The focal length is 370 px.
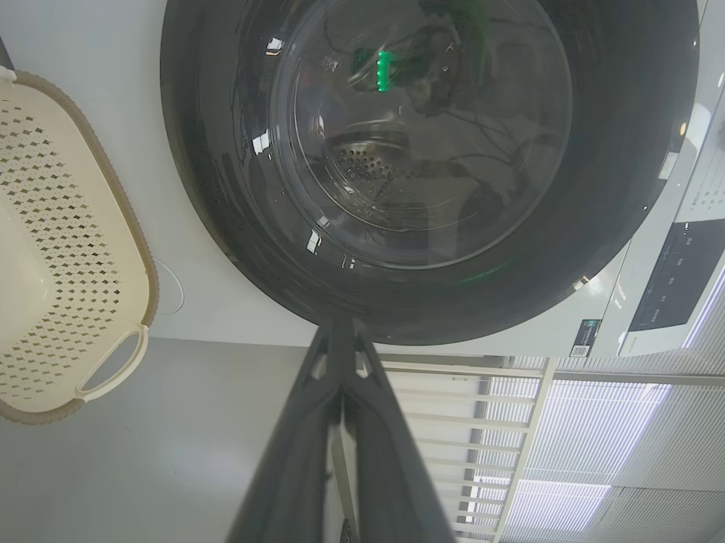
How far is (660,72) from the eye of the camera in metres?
0.27

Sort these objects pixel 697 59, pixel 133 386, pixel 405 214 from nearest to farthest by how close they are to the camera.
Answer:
pixel 697 59, pixel 405 214, pixel 133 386

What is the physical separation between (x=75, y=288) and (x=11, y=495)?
0.24 meters

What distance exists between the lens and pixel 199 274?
0.49 metres

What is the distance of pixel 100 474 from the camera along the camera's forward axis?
0.51 meters

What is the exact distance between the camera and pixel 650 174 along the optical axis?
30.2 cm

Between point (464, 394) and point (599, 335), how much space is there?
1.25m

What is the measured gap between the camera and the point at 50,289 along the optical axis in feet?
1.46

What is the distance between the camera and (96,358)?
0.39 m

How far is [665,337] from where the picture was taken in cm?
47.4

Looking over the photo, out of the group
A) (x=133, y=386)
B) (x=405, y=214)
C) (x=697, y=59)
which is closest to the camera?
(x=697, y=59)

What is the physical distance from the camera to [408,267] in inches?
16.74

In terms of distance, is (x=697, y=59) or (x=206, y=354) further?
(x=206, y=354)

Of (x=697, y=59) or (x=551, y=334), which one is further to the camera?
(x=551, y=334)

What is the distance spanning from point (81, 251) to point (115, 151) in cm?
13.1

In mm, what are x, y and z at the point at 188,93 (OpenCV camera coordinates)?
(-159, -163, 326)

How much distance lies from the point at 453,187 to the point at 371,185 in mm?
93

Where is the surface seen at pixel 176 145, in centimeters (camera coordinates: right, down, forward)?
(-18.3, -12.5, 35.4)

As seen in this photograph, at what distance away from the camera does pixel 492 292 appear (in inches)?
16.12

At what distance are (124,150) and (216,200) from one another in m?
0.14

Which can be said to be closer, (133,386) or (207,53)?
(207,53)

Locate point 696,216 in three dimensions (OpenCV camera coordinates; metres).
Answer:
(0.349, -0.058, 0.380)

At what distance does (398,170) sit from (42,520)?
23.75 inches
